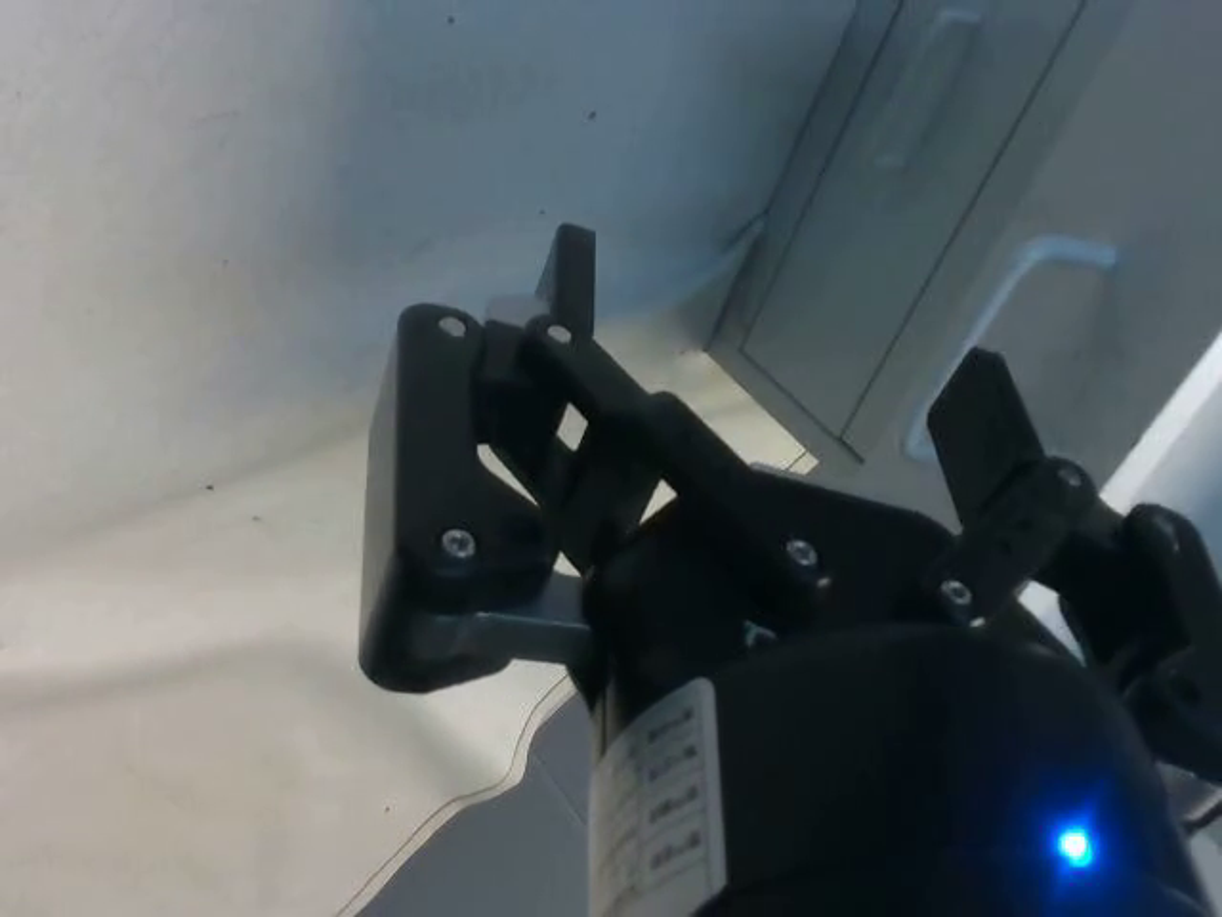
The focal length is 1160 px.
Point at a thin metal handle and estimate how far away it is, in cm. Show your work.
Pixel: (927, 81)
Edges: (901, 78), (944, 99)
Apparent span = √((944 - 901)² + (99 - 78)²) = 48 px
Physical span ≈ 2.0 cm
Depth = focal length · physical span / apparent span = 1160 · 2.0 / 48 = 48.3 cm
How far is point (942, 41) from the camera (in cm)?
47.7
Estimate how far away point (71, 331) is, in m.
0.389
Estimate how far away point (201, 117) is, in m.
0.367
